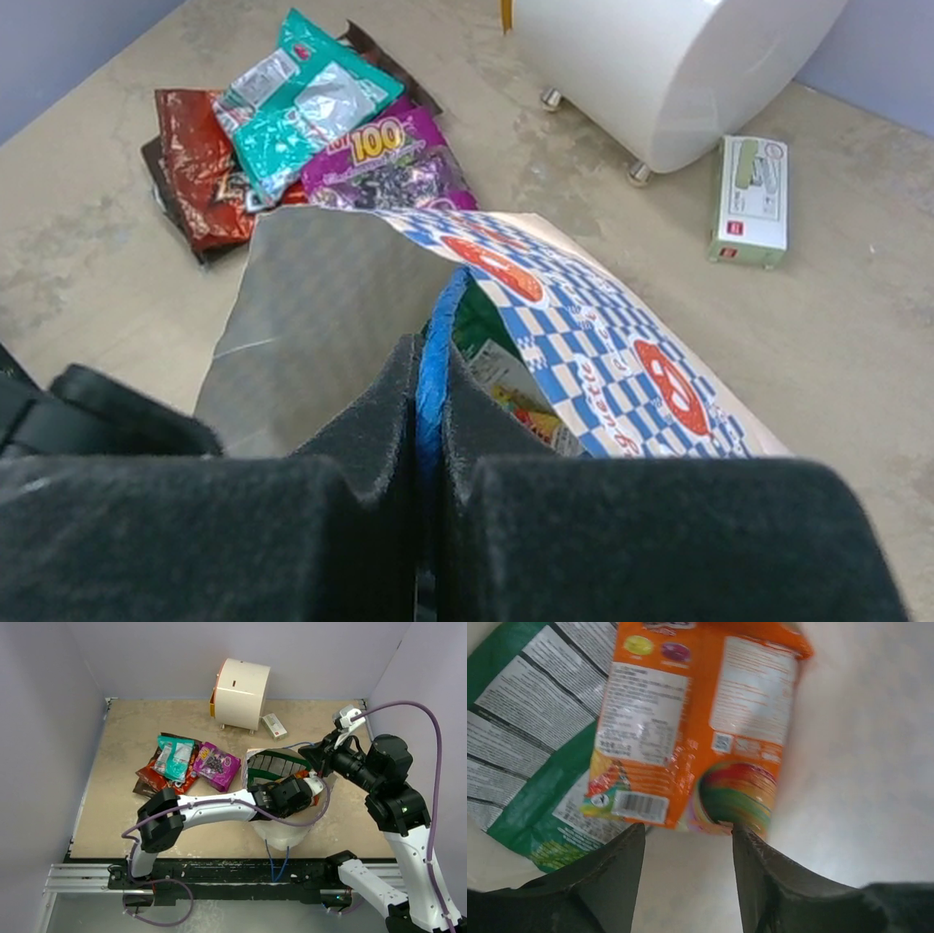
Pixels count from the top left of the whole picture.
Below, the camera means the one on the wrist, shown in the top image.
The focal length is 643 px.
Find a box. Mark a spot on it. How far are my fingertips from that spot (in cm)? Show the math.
Where the fingertips would meet: pixel (425, 345), depth: about 15.0 cm
Box: pixel (753, 198), depth: about 54.5 cm
Forward = object depth - fingertip depth = 54.5 - 15.0 = 39.5 cm
Right of the fingertips: about 27.9 cm
Down from the fingertips: about -8.4 cm
Distance = sqrt(forward^2 + right^2 + down^2) = sqrt(39.5^2 + 27.9^2 + (-8.4)^2) = 49.1 cm
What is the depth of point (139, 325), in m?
0.60
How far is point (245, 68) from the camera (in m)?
0.75
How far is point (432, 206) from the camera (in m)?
0.54
